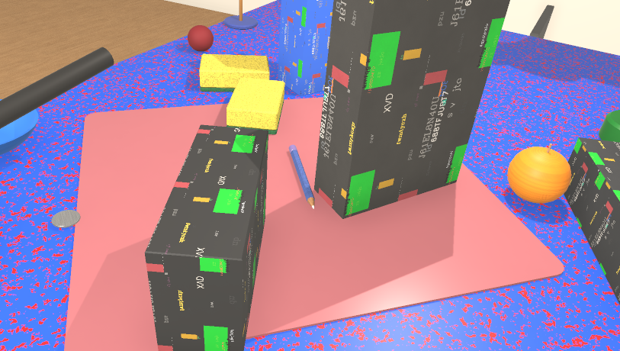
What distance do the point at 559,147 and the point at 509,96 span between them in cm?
16.1

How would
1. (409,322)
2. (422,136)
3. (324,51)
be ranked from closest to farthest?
(409,322)
(422,136)
(324,51)

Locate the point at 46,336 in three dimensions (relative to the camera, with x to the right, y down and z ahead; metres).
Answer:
(-0.201, 0.123, 0.386)

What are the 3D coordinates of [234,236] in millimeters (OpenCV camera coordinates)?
(-50, 41, 336)

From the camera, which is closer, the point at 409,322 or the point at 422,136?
the point at 409,322

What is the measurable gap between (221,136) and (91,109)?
0.331 m

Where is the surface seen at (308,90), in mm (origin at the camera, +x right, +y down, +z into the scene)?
(-2, -130, 774)

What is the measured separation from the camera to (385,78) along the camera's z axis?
453 millimetres

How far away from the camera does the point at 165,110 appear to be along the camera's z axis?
0.695 metres

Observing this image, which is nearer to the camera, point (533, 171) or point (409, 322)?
point (409, 322)

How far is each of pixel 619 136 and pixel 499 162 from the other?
186mm

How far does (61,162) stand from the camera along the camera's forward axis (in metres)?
0.577

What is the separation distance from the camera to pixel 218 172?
1.302ft

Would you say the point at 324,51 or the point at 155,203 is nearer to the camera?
the point at 155,203

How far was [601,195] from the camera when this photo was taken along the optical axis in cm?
51.9

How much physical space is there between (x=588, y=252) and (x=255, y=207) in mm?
356

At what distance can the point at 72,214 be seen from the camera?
49.7cm

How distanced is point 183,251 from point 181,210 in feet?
0.139

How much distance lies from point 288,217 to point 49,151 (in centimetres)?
30.1

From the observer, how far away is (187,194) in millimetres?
369

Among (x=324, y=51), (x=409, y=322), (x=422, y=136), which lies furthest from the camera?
(x=324, y=51)

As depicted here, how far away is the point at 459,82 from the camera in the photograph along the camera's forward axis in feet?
1.670

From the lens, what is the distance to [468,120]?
21.70 inches
